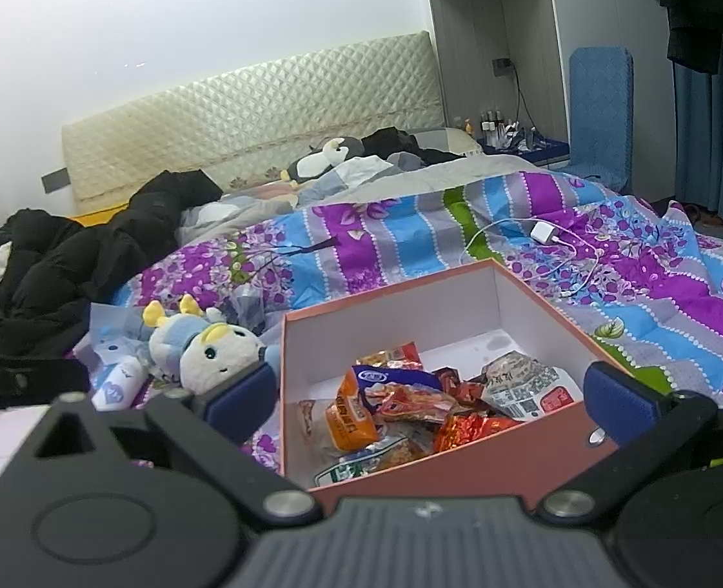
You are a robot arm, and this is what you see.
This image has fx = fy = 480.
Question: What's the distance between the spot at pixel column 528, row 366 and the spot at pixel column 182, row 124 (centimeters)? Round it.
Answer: They're about 199 centimeters apart.

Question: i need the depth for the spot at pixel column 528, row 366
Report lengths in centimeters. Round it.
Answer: Approximately 51 centimeters.

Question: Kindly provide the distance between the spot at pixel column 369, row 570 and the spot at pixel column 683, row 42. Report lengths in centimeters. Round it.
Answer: approx 163 centimeters

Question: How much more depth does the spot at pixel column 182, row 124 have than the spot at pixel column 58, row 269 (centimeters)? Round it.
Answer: The spot at pixel column 182, row 124 sits 102 centimeters further back.

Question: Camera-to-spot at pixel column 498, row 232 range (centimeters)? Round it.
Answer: It's roughly 98 centimeters from the lens.

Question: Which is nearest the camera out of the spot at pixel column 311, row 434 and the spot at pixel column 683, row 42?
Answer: The nearer one is the spot at pixel column 311, row 434.

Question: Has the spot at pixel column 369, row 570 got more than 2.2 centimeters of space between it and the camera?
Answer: Yes.

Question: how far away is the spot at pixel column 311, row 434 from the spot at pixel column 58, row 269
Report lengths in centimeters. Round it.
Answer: That's roughly 83 centimeters.

